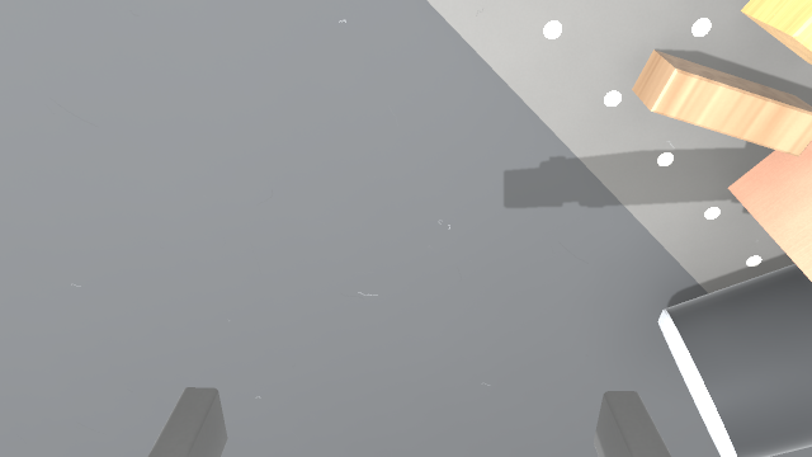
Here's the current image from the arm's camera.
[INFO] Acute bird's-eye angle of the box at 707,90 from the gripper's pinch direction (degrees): 16 degrees
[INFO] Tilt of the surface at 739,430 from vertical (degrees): 72 degrees
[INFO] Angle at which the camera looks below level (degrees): 56 degrees
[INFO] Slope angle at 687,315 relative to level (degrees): 74 degrees
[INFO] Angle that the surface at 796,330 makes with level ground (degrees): 67 degrees
